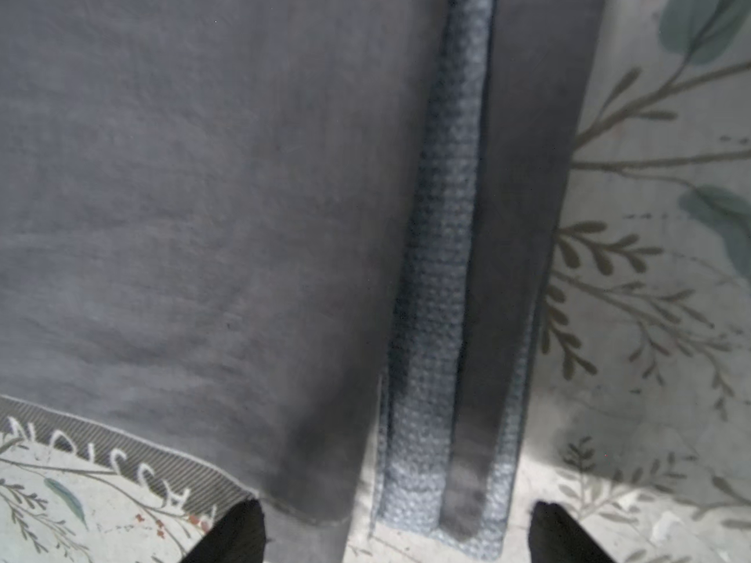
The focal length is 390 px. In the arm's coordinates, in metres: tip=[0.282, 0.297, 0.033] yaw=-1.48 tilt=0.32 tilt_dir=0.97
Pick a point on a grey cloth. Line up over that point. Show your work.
Grey cloth: pixel (141, 142)
Spot straight below the gripper: (419, 479)
Error right in the image ≈ -0.069 m
Error up in the image ≈ 0.084 m
Image right, in the arm's axes = (cos(yaw), sin(yaw)) = (cos(-1.48), sin(-1.48)) = (0.091, -0.996)
Image up, in the arm's axes = (-sin(yaw), cos(yaw)) = (0.996, 0.091)
Move = error right * image right + error up * image up = -0.069 * (0.091, -0.996) + 0.084 * (0.996, 0.091) = (0.077, 0.076) m
New position = tip + move = (0.282, 0.297) + (0.077, 0.076) = (0.359, 0.373) m
Length of the move = sqrt(0.077^2 + 0.076^2) = 0.108 m
Already lined up (within 0.02 m)? 0.108 >= 0.02, so no
